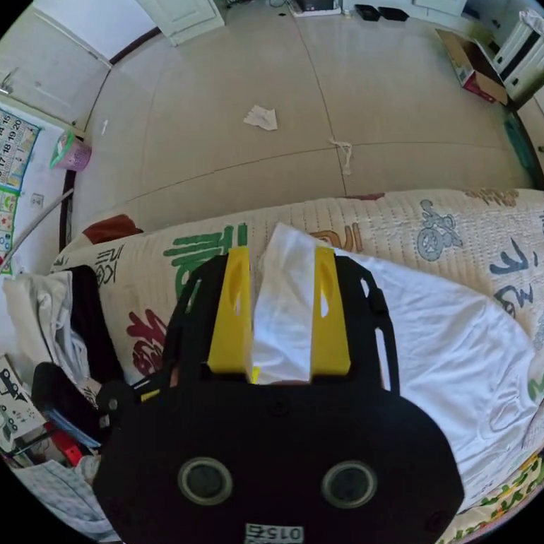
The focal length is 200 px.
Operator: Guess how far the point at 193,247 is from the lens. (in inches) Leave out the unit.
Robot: 8.7
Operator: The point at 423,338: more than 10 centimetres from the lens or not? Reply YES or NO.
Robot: YES
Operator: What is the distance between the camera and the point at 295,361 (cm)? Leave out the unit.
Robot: 19.4
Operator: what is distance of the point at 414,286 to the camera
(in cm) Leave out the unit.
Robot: 16.7
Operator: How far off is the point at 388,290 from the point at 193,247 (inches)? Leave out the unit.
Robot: 8.5
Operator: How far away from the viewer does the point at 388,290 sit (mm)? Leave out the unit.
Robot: 173
